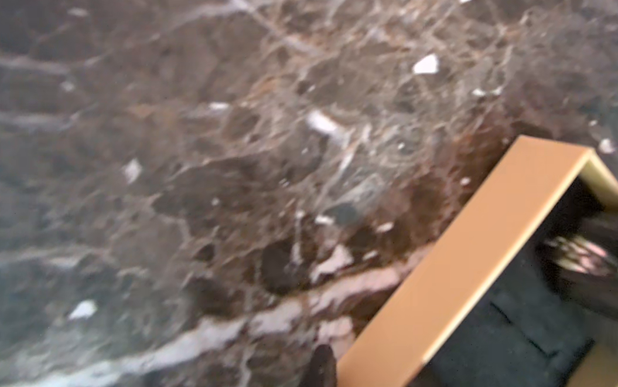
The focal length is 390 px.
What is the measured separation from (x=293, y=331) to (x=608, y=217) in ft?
0.256

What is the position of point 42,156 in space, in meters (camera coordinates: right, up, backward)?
(-0.054, 0.008, -0.091)

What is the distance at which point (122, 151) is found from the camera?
0.301 ft

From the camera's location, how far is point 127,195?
9.4 centimetres

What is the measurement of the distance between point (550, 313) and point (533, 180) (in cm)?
3.2

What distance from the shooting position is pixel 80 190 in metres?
0.093

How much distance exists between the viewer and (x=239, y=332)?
104mm

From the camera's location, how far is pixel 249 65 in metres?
0.089

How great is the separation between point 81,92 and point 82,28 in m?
0.012

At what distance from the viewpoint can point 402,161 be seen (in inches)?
3.85

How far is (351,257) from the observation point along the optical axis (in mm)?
102

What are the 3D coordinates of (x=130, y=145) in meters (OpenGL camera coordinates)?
(-0.038, 0.010, -0.091)

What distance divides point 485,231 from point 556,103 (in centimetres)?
4.3

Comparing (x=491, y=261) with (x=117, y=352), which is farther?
(x=117, y=352)

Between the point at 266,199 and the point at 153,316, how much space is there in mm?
36

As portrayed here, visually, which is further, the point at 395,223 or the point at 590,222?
the point at 395,223

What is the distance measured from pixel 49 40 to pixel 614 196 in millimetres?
123

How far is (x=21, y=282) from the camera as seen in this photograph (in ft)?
0.317

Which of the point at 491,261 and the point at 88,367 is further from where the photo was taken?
the point at 88,367

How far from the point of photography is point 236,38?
88 millimetres

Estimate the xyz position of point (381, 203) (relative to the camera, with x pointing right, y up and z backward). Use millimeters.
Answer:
(19, -2, -100)
